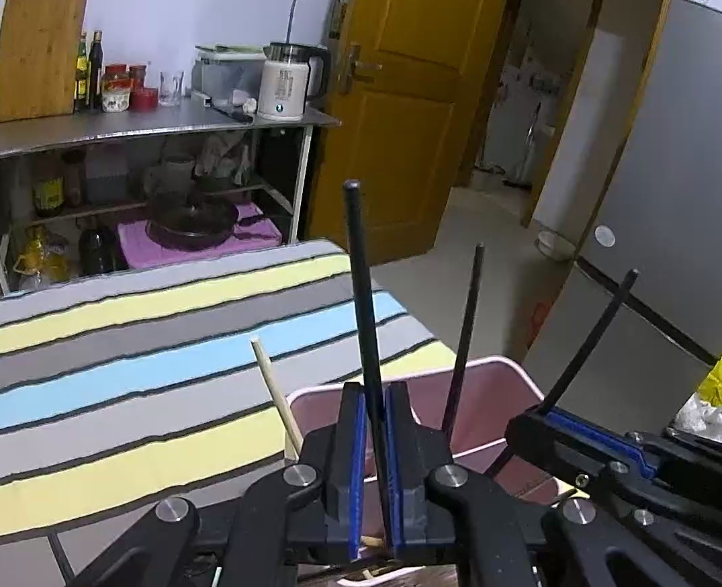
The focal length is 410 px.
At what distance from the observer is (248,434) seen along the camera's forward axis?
325 millimetres

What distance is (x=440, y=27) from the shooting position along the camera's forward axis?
53.55 inches

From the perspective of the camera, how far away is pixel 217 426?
1.060 feet

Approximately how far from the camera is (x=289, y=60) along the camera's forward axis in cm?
105.6

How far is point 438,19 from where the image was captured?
1331mm

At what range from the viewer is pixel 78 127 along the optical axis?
870mm

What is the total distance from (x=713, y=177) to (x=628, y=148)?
9.03 inches

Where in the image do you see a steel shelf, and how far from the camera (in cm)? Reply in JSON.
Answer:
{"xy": [149, 128], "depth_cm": 92.7}

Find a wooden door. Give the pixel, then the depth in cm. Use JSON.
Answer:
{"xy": [424, 38], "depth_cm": 135.2}

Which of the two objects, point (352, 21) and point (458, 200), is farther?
point (458, 200)

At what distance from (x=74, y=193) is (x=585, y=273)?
1596 millimetres

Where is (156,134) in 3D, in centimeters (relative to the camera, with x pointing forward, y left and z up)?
(92.5, 53.8, 41.0)

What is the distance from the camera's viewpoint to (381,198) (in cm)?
173.8

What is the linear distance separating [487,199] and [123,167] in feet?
9.097

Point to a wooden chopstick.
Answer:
(275, 395)

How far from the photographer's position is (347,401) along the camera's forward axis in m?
0.108

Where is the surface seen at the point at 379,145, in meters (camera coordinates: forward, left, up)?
(1.548, -0.068, 0.580)

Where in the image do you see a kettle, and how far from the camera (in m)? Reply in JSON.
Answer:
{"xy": [287, 86], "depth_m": 1.079}

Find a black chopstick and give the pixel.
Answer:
(365,287)

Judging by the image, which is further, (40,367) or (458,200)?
(458,200)

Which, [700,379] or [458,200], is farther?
[458,200]

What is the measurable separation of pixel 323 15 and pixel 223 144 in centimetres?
70.1

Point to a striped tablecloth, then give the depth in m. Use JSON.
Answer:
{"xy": [47, 389], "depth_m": 0.297}
